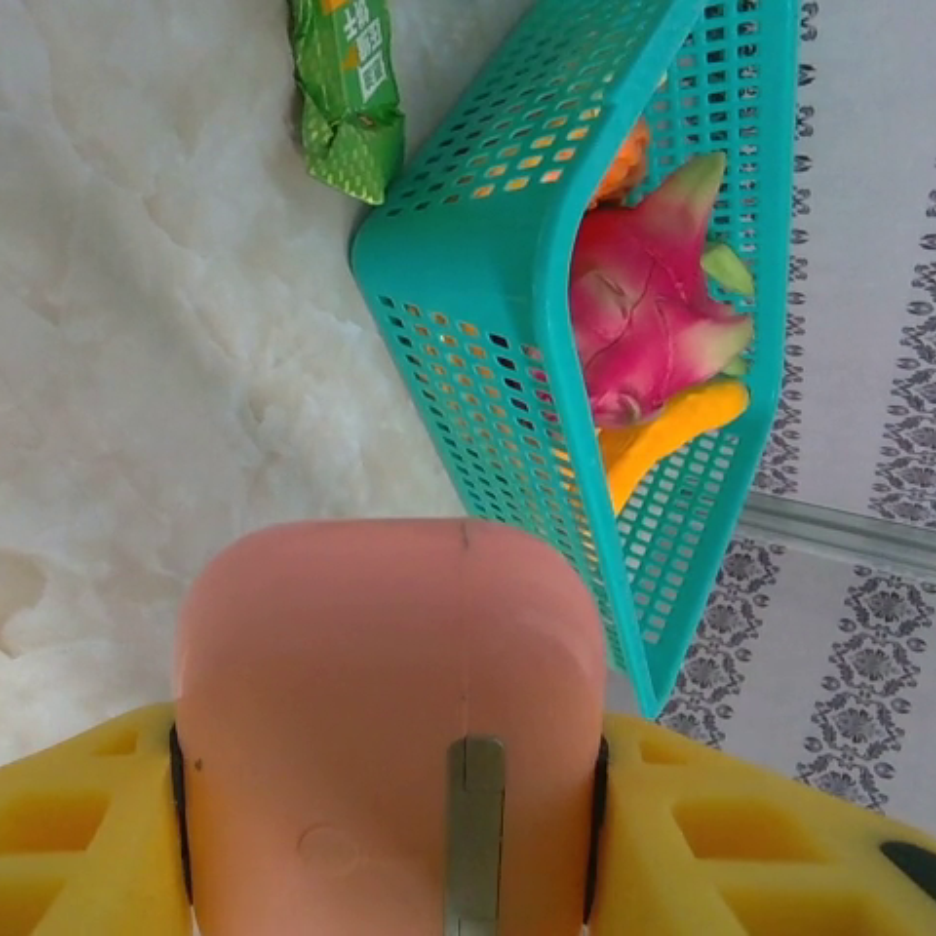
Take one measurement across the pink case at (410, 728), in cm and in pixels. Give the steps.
Real size ≈ 4.0 cm
Endpoints: (178, 728), (599, 728)
Apparent size = 599 − 178 = 421 px
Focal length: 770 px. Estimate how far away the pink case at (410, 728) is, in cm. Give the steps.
Distance = focal length × real size / apparent size = 770 × 4.0 / 421 = 7.3 cm
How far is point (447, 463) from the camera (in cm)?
37.6
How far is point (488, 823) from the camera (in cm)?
7.2
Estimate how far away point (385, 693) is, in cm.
7.0
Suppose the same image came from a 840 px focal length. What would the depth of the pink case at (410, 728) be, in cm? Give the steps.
Distance = focal length × real size / apparent size = 840 × 4.0 / 421 = 8.0 cm
